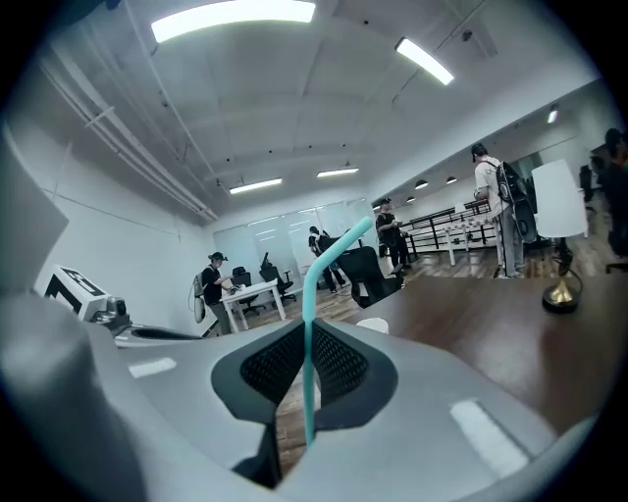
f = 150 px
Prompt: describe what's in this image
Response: A gripper with black textured fingers holds a bent teal straw in a large white room, with a lamp on a brown table to the right and several people standing in the background.

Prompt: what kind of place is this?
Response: It's a big indoor workspace with white walls, a wood-look floor, tables and office chairs.

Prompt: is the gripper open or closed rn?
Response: Nearly closed, gripping something thin

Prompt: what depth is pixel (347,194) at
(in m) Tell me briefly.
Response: Pixel (347,194) lies at roughly 4.97 m from the camera.

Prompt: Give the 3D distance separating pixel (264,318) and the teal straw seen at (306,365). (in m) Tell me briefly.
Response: A string stretched from pixel (264,318) to the teal straw seen at (306,365) would measure 3.16 m.

